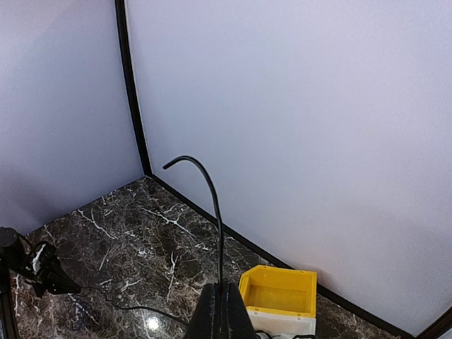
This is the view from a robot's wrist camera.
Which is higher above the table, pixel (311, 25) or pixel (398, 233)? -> pixel (311, 25)
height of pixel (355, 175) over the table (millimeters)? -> 322 mm
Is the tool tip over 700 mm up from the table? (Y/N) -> N
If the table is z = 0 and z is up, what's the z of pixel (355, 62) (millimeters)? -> 520 mm
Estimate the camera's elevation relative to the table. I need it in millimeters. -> 547 mm
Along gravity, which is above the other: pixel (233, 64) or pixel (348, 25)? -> pixel (348, 25)
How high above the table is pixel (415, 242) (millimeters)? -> 241 mm
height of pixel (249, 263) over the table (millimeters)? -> 0 mm
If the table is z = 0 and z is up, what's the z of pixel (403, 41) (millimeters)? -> 568 mm
